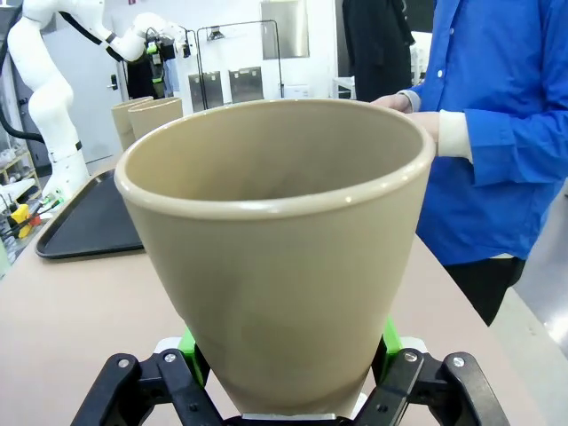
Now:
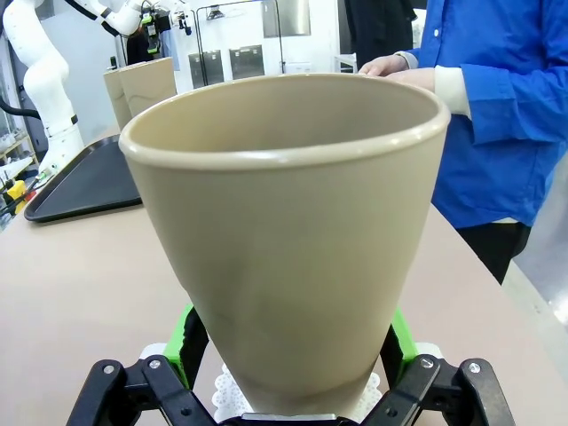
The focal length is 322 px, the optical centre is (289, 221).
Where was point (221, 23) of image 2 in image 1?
[221, 44]
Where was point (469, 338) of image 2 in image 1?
hidden
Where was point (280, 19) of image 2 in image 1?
[279, 41]
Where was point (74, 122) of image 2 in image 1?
[79, 149]
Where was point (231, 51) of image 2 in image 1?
[230, 73]
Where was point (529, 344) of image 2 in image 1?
[519, 388]
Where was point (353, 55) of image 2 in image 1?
[351, 78]
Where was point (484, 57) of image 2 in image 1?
[486, 101]
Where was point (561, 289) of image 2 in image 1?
[557, 310]
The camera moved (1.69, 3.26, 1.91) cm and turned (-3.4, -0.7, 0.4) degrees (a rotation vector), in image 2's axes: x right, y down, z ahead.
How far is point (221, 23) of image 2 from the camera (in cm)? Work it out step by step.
Match in image 1: (221, 44)
Lens distortion: too large to triangulate
Depth ≈ 335.2 cm
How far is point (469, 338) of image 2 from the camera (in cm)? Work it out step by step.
Match in image 1: hidden, so can't triangulate
Depth ≈ 18.0 cm
